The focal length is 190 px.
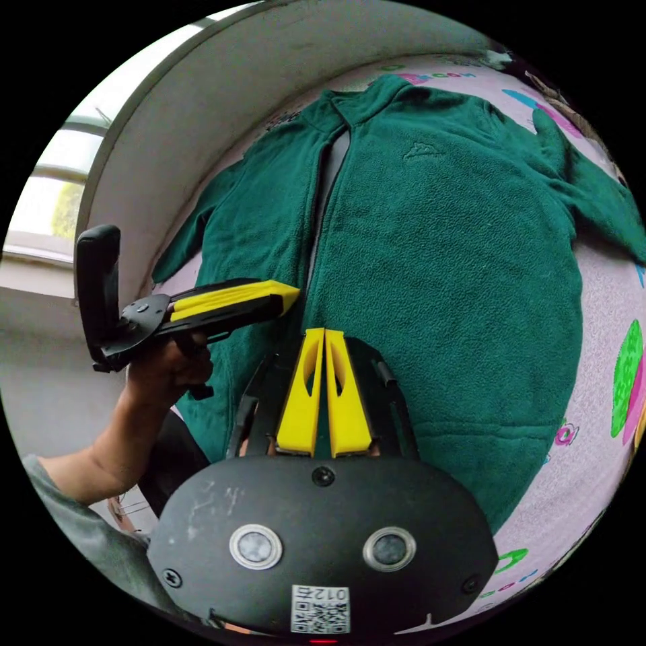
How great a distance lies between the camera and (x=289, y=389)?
78 mm

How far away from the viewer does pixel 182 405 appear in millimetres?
290

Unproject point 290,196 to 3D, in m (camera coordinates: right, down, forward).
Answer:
(-0.039, -0.171, 0.207)

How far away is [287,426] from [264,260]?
199 millimetres

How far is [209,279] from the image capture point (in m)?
0.275

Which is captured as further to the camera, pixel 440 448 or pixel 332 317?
pixel 332 317

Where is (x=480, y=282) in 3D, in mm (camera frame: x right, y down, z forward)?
(115, -34, 106)

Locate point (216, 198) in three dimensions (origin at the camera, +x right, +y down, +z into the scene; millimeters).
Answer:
(-230, -289, 321)

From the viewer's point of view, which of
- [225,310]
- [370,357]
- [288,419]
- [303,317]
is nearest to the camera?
[288,419]

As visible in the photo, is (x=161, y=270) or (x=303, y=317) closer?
(x=303, y=317)

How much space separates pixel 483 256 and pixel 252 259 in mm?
244

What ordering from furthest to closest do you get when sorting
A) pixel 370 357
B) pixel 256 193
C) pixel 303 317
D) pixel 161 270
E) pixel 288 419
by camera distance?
pixel 161 270, pixel 256 193, pixel 303 317, pixel 370 357, pixel 288 419

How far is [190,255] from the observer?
0.386m

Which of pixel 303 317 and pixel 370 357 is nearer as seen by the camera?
pixel 370 357

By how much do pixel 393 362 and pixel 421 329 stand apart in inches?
1.25

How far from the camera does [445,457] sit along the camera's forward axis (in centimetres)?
10.2

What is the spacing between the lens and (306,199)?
18.9 centimetres

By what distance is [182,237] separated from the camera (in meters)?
0.421

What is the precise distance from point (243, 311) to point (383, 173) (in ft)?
0.632

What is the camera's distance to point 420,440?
0.114 meters

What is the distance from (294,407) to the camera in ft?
0.230

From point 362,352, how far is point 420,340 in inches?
2.22

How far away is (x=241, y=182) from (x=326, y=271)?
294 millimetres
